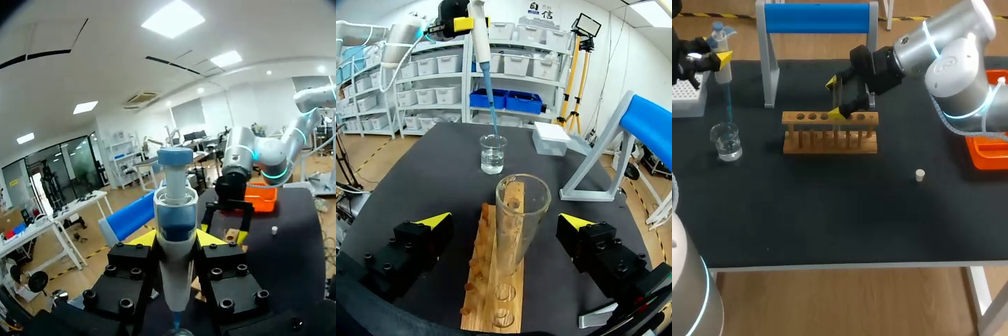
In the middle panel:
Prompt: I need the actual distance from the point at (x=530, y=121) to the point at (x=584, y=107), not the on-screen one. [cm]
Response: around 94.0 centimetres

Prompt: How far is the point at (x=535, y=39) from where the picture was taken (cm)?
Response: around 113.5 centimetres

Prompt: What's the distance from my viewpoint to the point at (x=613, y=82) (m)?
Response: around 1.639 metres

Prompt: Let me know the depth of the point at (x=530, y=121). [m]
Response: around 2.120 metres

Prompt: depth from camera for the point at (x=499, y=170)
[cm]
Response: around 37.6 centimetres

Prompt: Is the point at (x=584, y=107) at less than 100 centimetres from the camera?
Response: no

